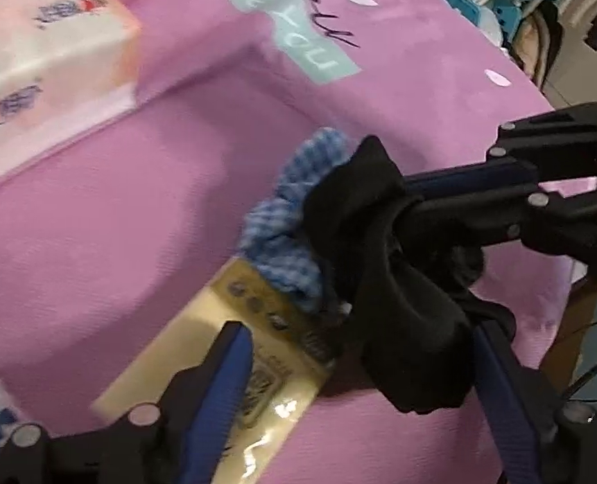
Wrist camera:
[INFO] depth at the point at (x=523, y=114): 35 centimetres.
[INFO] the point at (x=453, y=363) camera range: 11 centimetres.
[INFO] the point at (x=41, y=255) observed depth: 14 centimetres.
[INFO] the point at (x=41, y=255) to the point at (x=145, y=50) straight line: 12 centimetres.
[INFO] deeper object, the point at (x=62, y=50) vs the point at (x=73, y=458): The point at (x=62, y=50).
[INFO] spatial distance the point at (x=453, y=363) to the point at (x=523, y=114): 34 centimetres.
